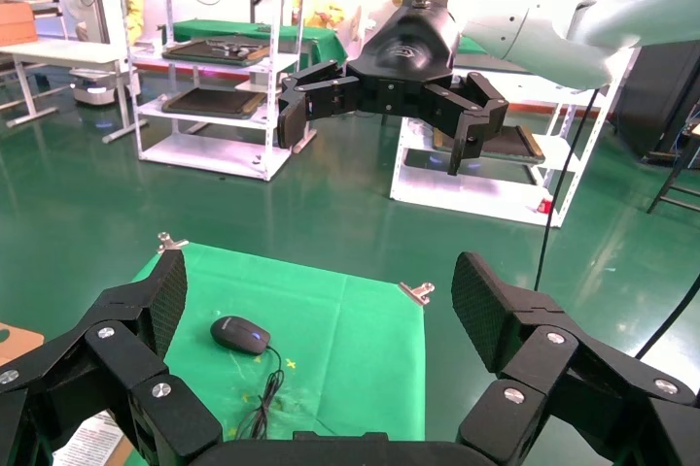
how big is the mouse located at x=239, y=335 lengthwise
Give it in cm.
10.1 centimetres

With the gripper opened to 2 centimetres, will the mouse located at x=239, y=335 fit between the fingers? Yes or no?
no

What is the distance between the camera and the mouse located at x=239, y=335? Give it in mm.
703 millimetres

